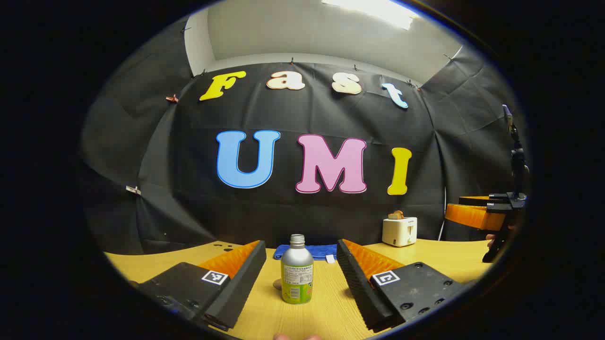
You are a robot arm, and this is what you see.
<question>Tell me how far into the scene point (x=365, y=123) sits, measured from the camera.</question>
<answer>Around 75.1 centimetres</answer>
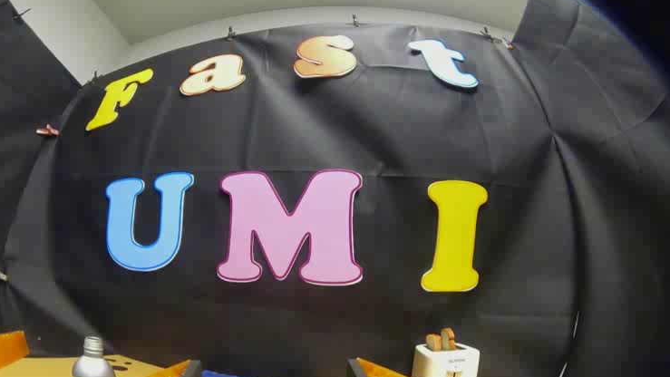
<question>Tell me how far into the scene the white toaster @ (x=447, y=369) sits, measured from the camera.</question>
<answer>Around 44.8 centimetres</answer>
